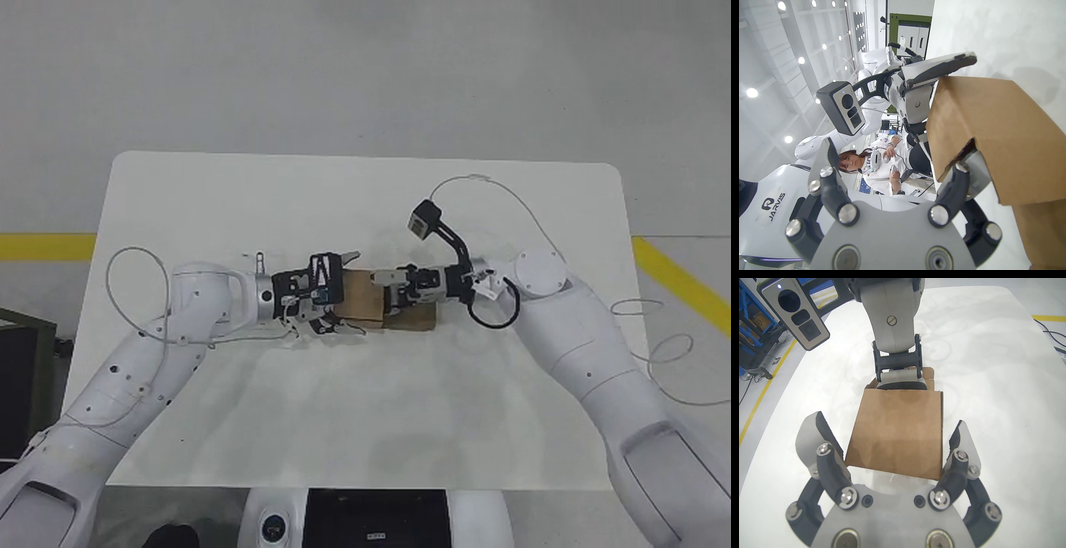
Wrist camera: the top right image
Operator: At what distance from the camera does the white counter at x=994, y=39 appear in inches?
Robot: 5.7
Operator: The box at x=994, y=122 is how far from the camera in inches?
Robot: 3.2
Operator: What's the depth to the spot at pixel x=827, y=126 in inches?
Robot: 191.0
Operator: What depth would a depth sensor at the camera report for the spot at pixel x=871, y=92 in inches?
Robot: 8.6
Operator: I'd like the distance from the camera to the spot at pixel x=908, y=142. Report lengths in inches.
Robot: 38.7
